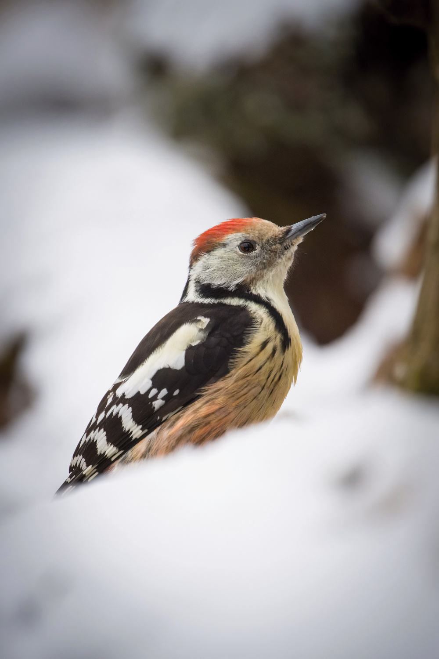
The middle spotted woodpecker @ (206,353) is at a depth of 286 mm.
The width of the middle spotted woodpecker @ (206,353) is 60 mm.
